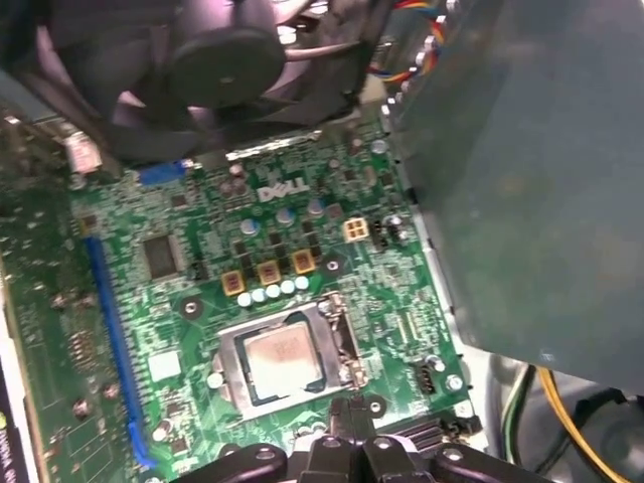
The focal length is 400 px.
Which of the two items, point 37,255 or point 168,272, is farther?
point 168,272

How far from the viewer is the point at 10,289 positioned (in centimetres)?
12.9

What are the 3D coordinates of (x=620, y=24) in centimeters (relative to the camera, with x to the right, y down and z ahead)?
(6.5, -4.9, 8.7)

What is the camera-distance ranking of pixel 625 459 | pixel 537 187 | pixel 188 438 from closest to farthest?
pixel 537 187, pixel 188 438, pixel 625 459

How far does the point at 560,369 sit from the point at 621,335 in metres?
0.036

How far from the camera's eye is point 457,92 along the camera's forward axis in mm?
157

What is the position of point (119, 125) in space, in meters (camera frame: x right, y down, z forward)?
(-0.069, -0.041, 0.135)

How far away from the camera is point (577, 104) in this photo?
0.103 m

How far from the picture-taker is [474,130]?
15.3 centimetres

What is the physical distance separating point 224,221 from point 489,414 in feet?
0.582

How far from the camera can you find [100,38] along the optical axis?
0.335 ft

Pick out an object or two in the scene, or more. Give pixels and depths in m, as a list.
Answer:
- green motherboard (200, 292): 0.203 m
- cpu (284, 359): 0.196 m
- fan (216, 50): 0.105 m

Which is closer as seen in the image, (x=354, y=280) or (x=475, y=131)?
(x=475, y=131)

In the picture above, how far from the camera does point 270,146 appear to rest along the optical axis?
0.215 meters

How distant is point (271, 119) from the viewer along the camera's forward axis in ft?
0.528

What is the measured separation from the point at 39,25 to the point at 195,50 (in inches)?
1.36

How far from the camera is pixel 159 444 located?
0.192 m

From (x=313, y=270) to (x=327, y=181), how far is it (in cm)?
4.9
